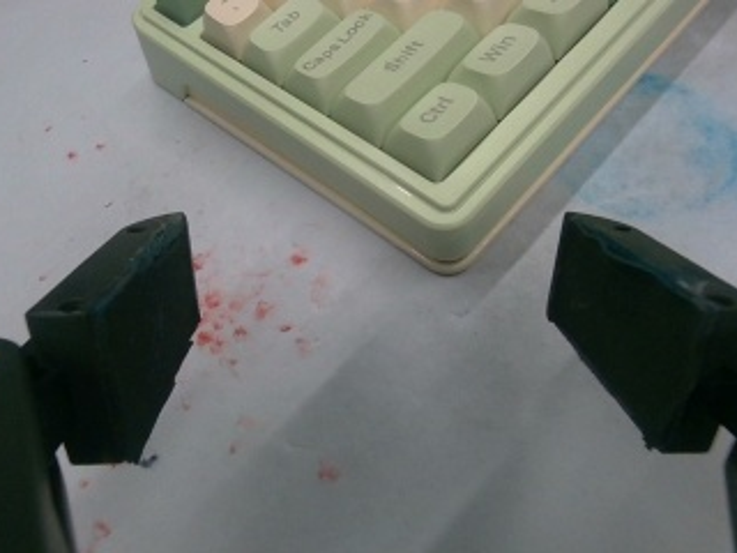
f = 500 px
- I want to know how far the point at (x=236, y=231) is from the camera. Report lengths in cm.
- 15.0 cm
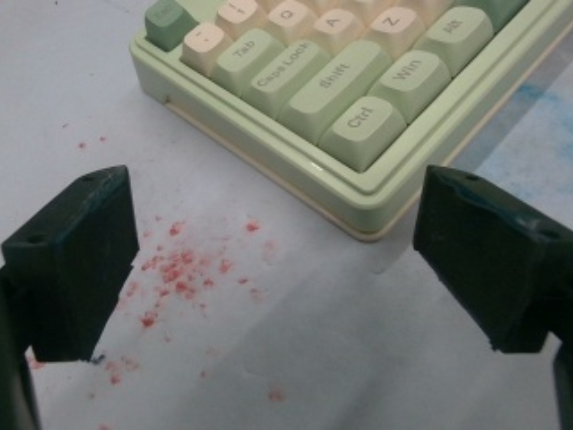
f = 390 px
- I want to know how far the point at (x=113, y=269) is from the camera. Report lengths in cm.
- 8.9 cm
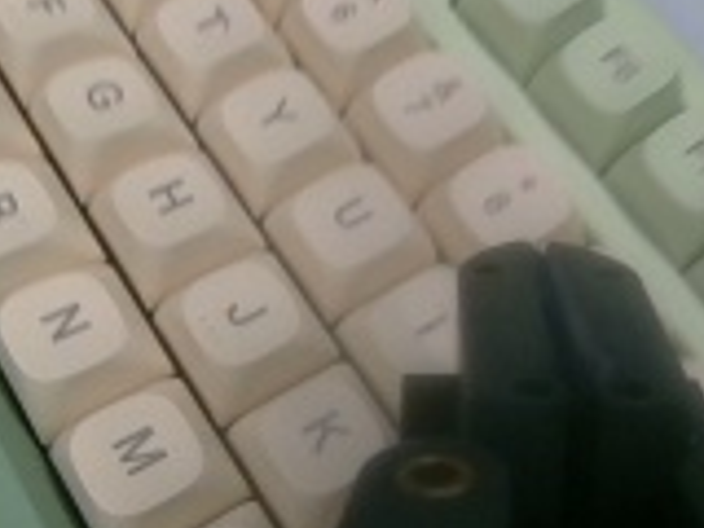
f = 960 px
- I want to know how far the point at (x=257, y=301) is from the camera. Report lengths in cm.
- 12.1 cm
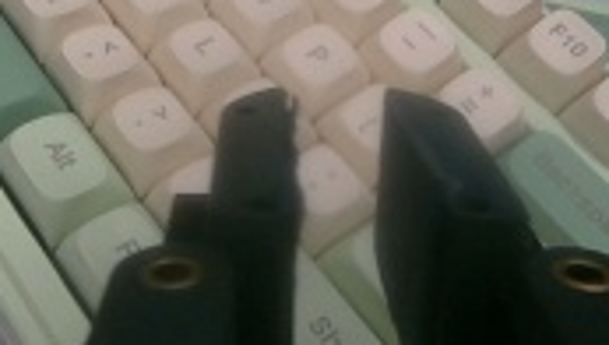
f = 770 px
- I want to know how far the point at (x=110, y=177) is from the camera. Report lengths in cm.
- 13.7 cm
